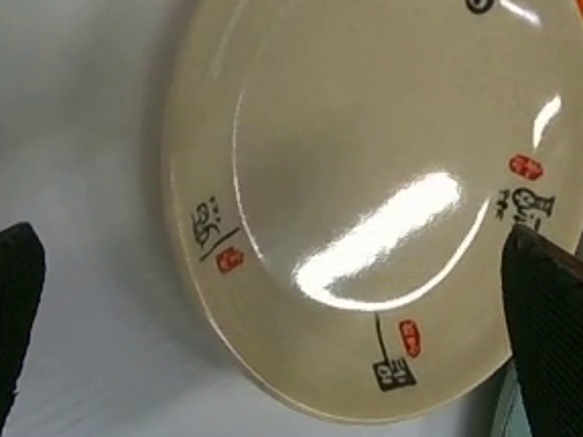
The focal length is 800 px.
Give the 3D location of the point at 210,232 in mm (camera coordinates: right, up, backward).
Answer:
(-20, -3, -199)

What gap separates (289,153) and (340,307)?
0.157ft

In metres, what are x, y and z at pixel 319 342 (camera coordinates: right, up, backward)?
(0.008, -0.034, -0.225)

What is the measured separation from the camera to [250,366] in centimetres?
20.5

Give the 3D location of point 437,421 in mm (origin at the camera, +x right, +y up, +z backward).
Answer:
(46, -64, -259)

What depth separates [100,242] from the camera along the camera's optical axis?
0.19m

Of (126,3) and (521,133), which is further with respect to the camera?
(521,133)

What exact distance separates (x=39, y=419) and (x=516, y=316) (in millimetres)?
112

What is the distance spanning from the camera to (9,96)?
0.559 ft

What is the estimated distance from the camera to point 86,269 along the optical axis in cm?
18.6

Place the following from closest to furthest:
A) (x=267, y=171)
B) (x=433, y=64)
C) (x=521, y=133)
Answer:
1. (x=267, y=171)
2. (x=433, y=64)
3. (x=521, y=133)

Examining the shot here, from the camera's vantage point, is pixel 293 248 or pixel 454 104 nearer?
pixel 293 248

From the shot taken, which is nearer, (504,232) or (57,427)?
(57,427)

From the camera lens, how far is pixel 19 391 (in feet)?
0.60

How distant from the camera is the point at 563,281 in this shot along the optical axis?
4.44 inches

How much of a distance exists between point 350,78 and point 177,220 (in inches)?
2.52

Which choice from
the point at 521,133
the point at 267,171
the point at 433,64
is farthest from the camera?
the point at 521,133

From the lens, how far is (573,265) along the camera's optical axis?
4.69 inches

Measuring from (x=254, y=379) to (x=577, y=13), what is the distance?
14.8cm

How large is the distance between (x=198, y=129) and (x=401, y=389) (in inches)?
3.82

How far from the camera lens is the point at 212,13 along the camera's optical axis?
0.615ft

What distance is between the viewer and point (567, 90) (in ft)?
0.84
